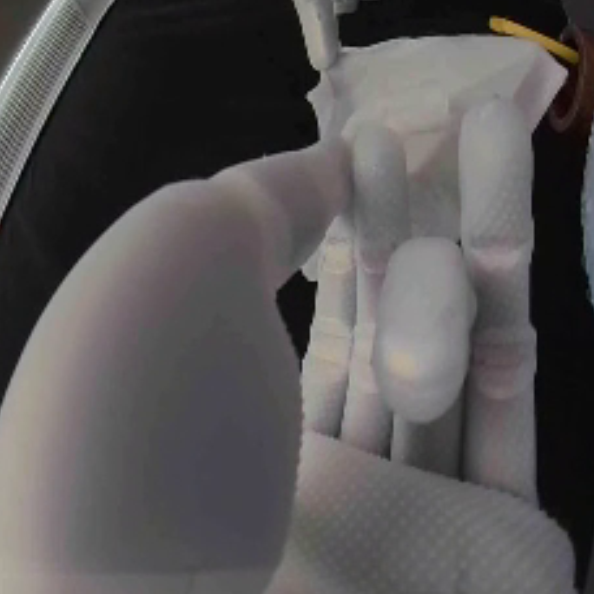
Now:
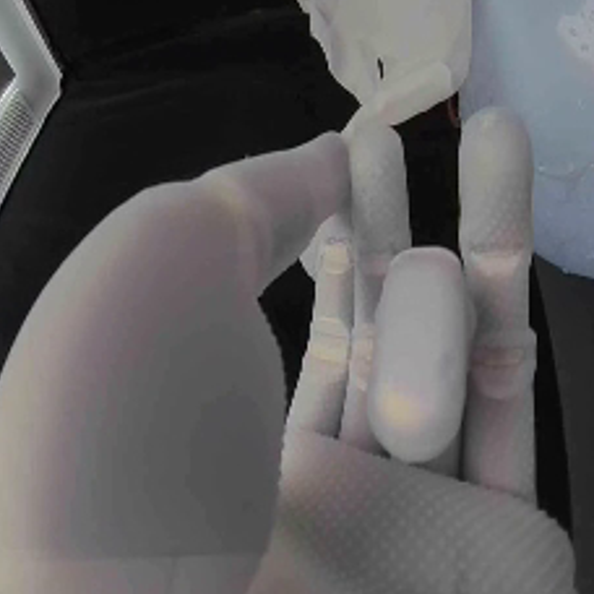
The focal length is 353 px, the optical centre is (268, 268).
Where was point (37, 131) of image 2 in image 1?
[90, 36]
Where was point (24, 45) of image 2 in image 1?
out of view
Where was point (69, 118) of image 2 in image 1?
[123, 25]
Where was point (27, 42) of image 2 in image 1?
out of view
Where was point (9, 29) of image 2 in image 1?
out of view
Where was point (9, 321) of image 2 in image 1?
[52, 233]
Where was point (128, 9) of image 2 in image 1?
out of view
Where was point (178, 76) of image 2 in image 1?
out of view
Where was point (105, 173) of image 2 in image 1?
[157, 87]
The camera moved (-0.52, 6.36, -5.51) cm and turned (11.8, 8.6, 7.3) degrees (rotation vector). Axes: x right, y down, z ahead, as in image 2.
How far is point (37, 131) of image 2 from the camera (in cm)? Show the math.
Match in image 1: (90, 36)
Lens distortion: too large to triangulate
Depth ≈ 126.0 cm
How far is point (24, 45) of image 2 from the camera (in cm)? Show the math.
Match in image 1: out of view, so can't triangulate
Depth ≈ 114.5 cm
